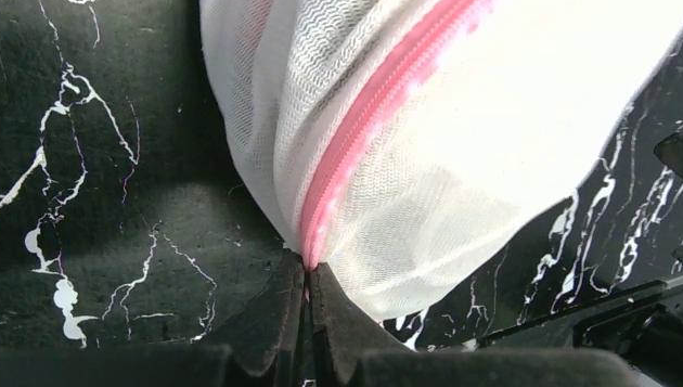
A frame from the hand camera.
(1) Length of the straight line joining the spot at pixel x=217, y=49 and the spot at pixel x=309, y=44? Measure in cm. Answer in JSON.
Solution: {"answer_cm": 5.4}
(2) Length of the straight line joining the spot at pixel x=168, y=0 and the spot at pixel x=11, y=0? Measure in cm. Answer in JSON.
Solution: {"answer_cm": 4.9}
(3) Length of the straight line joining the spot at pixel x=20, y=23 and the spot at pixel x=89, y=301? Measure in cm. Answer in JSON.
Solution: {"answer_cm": 10.6}
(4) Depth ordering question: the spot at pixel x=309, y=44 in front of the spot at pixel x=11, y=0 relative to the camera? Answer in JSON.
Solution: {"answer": true}
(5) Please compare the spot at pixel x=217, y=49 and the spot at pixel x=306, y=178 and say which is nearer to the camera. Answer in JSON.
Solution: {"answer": "spot at pixel x=306, y=178"}
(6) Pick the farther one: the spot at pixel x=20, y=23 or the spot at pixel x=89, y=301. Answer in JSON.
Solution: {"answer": "spot at pixel x=89, y=301"}
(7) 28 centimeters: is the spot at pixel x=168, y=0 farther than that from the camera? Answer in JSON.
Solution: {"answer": false}
